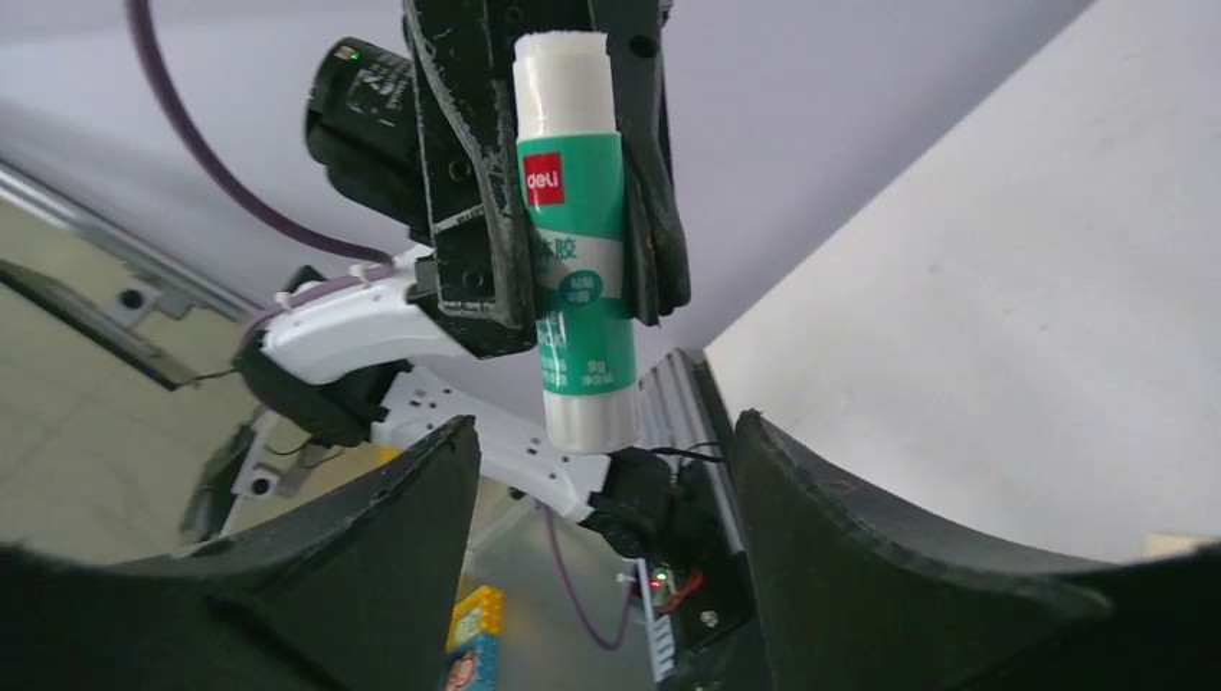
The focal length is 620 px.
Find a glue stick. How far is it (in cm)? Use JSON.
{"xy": [570, 154], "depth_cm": 10.8}
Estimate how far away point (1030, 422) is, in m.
0.438
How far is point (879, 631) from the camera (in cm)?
7.0
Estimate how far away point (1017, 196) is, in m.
0.559
